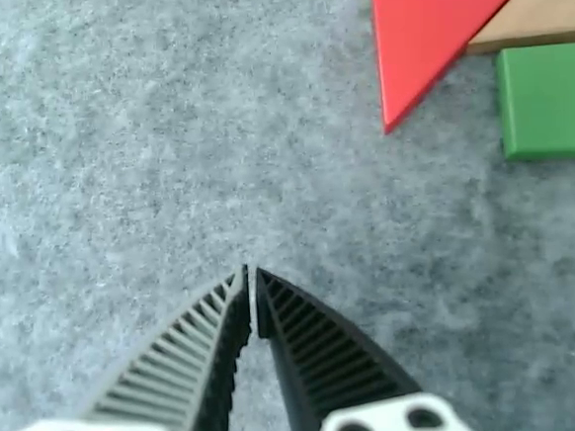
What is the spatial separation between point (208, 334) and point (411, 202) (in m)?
0.078

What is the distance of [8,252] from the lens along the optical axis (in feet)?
0.527

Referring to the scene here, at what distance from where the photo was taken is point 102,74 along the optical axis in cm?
16.8

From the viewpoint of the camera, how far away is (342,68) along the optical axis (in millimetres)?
154

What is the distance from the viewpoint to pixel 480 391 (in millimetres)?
133

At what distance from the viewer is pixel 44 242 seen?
6.25 inches

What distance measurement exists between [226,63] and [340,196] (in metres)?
0.063

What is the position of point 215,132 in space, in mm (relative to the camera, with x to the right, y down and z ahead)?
(-25, -29, 157)

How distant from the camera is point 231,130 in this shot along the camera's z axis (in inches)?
6.13

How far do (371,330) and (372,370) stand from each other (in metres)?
0.053

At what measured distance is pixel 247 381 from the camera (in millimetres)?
143

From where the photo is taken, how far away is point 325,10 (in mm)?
159

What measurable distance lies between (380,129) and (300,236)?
4.4 cm

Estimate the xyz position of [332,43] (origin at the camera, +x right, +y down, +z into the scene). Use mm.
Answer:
(16, -60, 156)

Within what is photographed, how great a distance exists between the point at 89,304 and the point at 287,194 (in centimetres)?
7.7

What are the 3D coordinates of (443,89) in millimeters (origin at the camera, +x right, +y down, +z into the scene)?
(51, -41, 148)

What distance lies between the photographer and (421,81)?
0.142 meters

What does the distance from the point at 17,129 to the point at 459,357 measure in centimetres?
17.4
